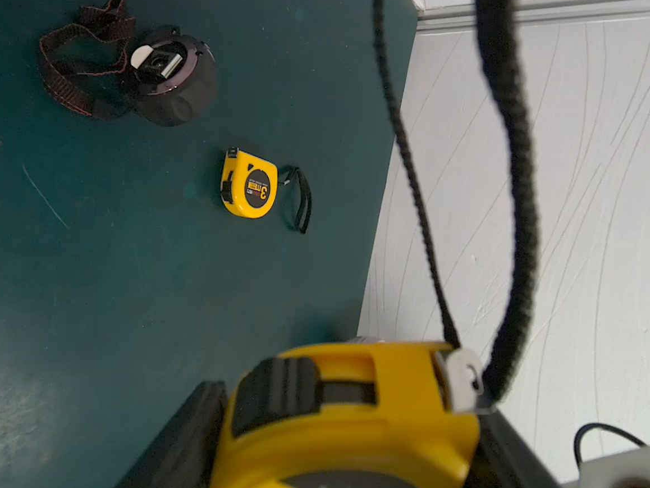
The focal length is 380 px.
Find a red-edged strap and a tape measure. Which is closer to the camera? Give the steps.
Red-edged strap: pixel (106, 23), depth ≈ 24.8 cm
Tape measure: pixel (350, 437), depth ≈ 6.8 cm
Compare the depths: 6.8 < 24.8
Closer: tape measure
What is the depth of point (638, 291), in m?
0.492
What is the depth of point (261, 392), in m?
0.076
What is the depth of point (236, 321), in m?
0.383
